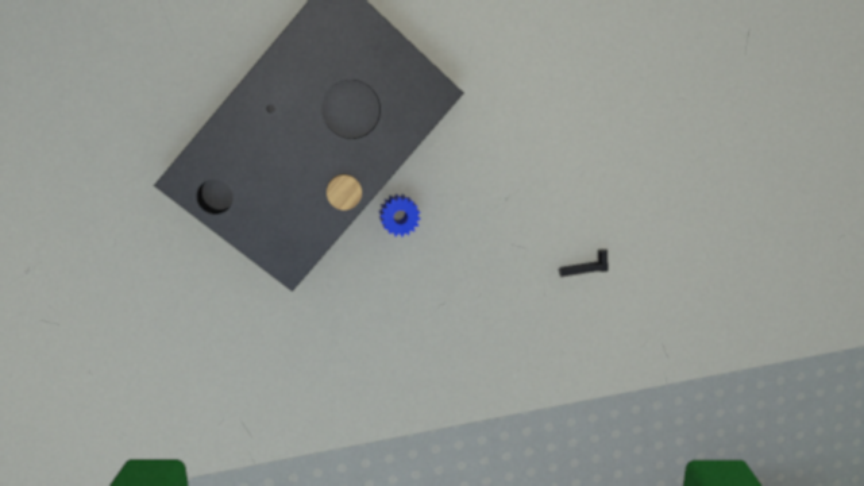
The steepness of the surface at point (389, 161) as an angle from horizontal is 0 deg.
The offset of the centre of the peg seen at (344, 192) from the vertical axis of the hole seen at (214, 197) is 7.7 cm.
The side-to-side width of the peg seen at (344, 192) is 2.1 cm.
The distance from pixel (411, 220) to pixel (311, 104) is 9.7 cm.
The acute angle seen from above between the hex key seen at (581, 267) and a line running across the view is 7 deg.
